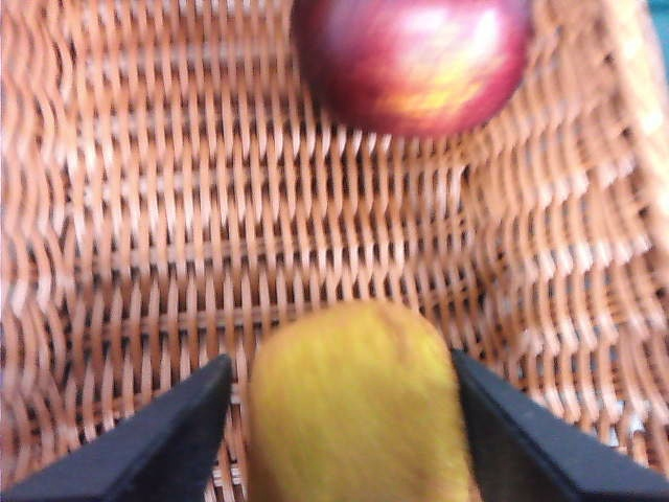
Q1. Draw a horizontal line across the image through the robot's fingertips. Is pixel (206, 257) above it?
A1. Yes.

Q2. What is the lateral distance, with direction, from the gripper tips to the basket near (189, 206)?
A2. Looks like 0.050 metres to the left.

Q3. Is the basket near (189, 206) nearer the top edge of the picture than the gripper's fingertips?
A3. Yes.

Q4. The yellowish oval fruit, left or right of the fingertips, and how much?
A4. Maybe 0.002 metres to the right.

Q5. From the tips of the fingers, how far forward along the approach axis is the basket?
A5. I'd say 0.042 metres.

